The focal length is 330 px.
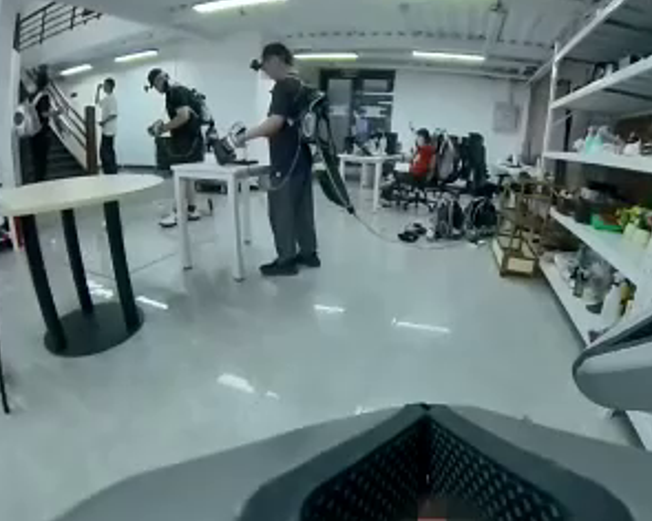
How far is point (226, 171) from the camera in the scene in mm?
2132

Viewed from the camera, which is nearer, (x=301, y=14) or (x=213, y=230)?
(x=213, y=230)

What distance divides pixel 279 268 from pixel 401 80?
155.93 inches

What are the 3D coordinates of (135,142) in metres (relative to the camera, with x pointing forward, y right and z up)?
(5.923, -3.569, 2.082)

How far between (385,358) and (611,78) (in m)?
1.80

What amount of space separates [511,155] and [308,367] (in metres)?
4.59

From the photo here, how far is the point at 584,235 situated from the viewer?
141.2 cm

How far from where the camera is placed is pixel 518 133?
4.30 m

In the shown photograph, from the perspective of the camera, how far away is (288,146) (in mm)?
2186

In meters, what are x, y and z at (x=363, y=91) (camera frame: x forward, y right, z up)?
(4.973, 0.496, 2.690)

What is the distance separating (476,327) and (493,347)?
0.694ft

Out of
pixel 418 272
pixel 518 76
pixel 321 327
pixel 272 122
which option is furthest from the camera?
pixel 518 76

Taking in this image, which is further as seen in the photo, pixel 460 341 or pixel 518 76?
pixel 518 76

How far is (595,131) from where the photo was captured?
1.51m

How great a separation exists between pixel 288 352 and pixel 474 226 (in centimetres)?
271.1

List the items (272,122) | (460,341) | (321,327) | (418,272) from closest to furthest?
(460,341)
(321,327)
(272,122)
(418,272)

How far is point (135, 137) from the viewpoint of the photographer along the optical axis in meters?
5.90

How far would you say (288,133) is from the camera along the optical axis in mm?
2152

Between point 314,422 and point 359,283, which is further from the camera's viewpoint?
point 359,283

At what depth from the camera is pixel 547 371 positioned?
1.28 m

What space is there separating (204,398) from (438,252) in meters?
2.29

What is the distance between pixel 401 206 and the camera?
4.95 meters

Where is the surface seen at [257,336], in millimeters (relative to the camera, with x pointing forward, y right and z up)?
(1733, -353, -383)
